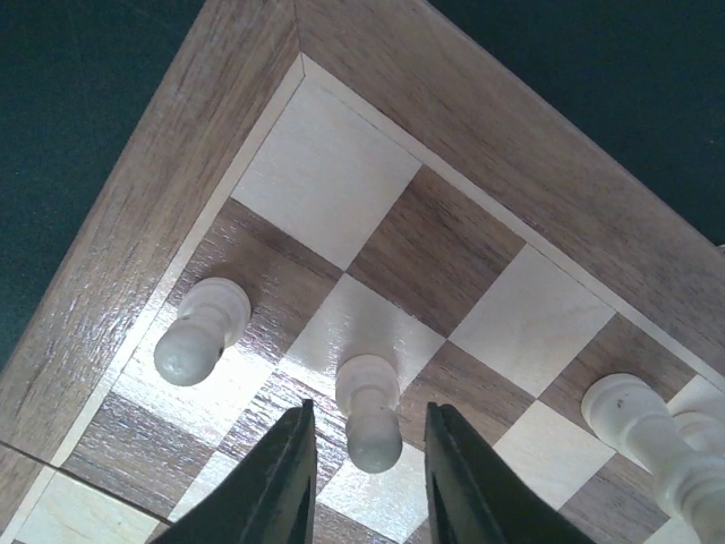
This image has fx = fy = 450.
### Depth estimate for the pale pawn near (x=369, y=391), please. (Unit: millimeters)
Estimated at 100 mm.

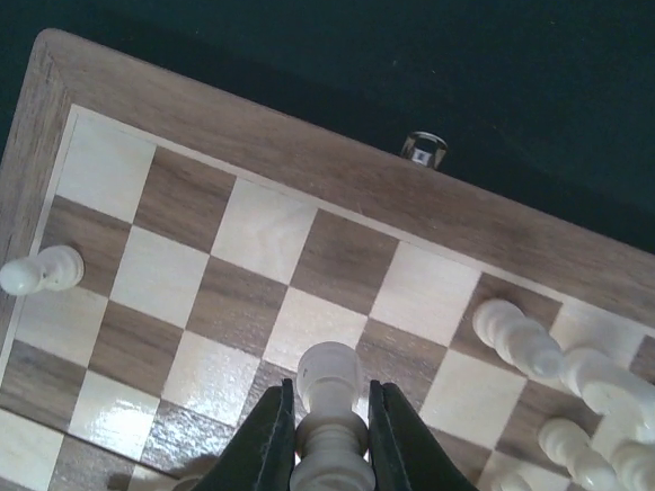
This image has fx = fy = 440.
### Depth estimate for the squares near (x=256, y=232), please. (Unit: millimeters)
Estimated at 156 mm.

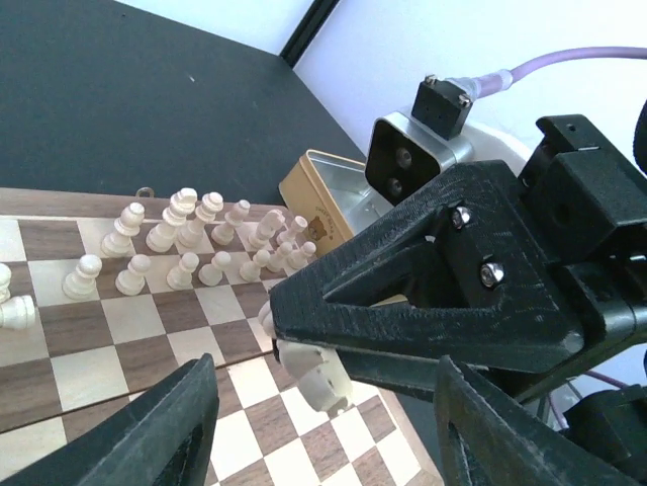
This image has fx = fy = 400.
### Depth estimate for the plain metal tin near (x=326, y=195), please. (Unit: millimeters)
Estimated at 422 mm.

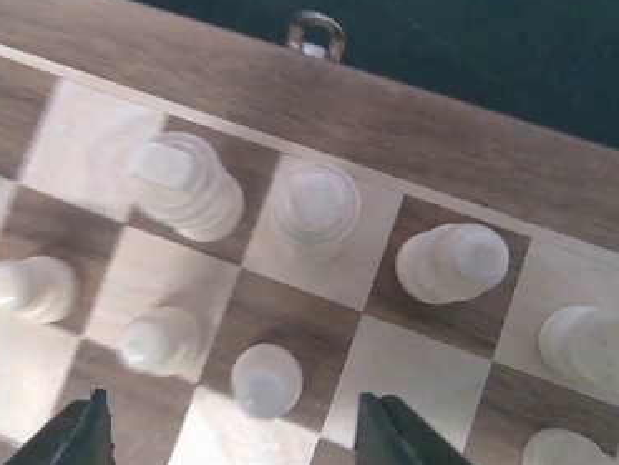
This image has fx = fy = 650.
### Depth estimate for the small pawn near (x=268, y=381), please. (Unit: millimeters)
Estimated at 127 mm.

